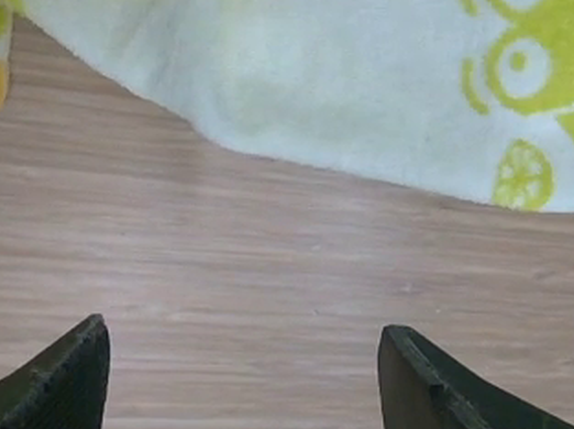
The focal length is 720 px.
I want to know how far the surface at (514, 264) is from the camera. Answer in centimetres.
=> About 32.9 cm.
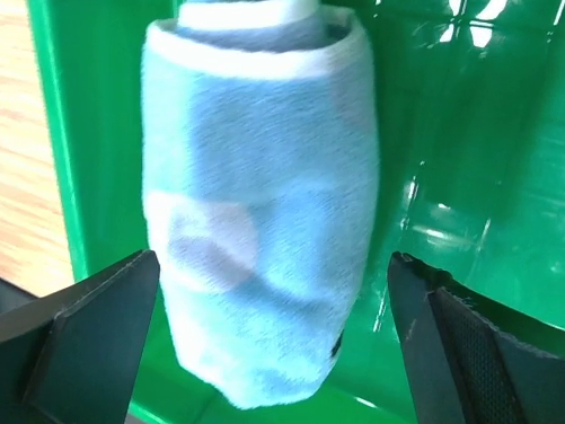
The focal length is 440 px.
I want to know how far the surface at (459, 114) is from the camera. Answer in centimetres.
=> About 15.5 cm.
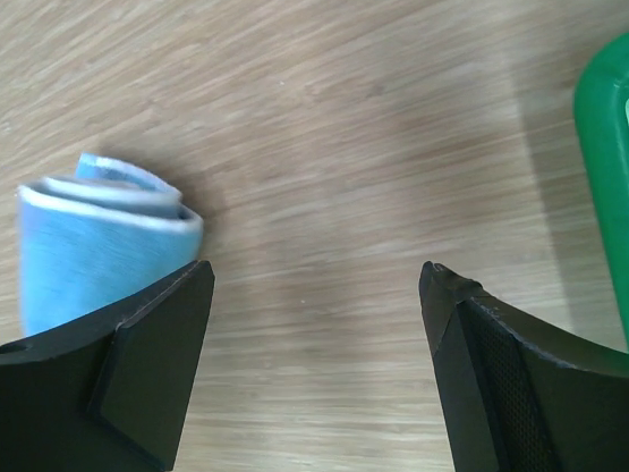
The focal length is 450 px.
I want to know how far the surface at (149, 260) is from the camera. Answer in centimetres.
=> About 22.7 cm.
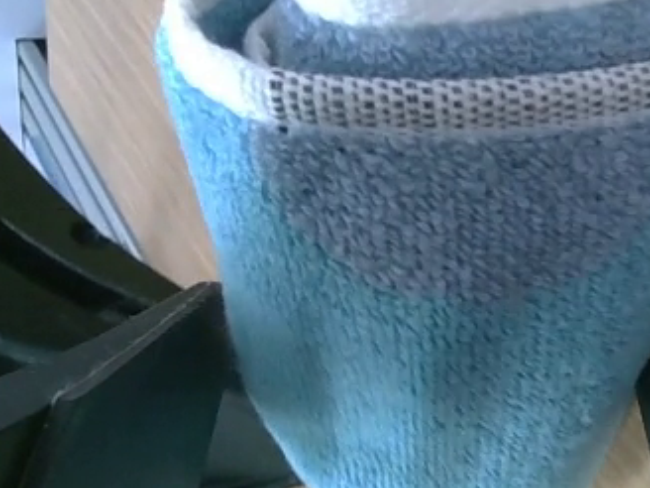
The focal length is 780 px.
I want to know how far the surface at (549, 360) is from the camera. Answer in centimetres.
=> About 10.0 cm.
